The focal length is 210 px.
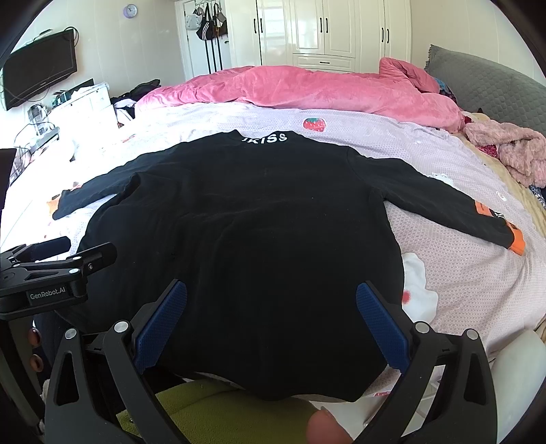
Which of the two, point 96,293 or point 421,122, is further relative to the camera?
point 421,122

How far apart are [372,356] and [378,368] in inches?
0.52

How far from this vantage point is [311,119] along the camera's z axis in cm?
48.0

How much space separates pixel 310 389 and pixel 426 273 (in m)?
0.16

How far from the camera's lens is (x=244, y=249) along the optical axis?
0.21 m

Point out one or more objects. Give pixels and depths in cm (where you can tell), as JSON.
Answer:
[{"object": "orange cuff", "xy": [516, 240]}, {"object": "grey headboard", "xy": [494, 89]}, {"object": "pale sheet", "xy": [460, 273]}, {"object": "pink quilt", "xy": [307, 91], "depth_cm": 52.2}, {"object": "dark screen", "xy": [41, 75]}, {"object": "fluffy pink garment", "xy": [515, 150]}]

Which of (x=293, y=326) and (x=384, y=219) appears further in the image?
(x=384, y=219)

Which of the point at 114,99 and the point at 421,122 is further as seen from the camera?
the point at 114,99

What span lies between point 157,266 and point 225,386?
142 millimetres

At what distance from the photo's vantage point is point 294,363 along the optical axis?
0.14 metres

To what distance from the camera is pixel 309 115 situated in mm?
512

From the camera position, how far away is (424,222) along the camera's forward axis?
0.22 metres

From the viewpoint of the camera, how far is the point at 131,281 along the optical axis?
0.19 metres

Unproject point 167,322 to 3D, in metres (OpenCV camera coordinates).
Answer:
(-0.049, 0.046, 0.082)

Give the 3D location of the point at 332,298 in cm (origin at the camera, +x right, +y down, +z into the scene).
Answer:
(5.4, 6.5, 17.1)

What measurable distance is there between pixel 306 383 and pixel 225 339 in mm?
76

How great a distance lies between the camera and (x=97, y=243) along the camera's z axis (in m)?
0.22

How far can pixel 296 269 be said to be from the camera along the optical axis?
19.3 cm
